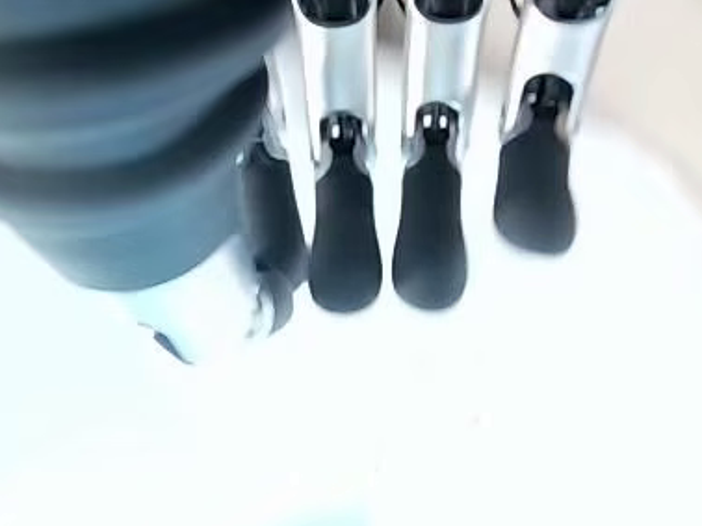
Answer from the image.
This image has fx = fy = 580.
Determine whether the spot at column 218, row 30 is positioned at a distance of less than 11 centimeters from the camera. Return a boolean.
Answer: True
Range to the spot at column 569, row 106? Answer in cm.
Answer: The spot at column 569, row 106 has a depth from the camera of 12.6 centimeters.
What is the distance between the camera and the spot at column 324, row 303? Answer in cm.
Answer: Seen from the camera, the spot at column 324, row 303 lies at a depth of 13.6 centimeters.
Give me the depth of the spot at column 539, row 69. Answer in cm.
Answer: The camera sees the spot at column 539, row 69 at a depth of 12.2 centimeters.
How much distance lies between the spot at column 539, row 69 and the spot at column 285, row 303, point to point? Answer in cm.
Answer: The actual distance between the spot at column 539, row 69 and the spot at column 285, row 303 is close to 8.0 centimeters.
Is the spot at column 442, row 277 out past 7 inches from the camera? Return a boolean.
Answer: False
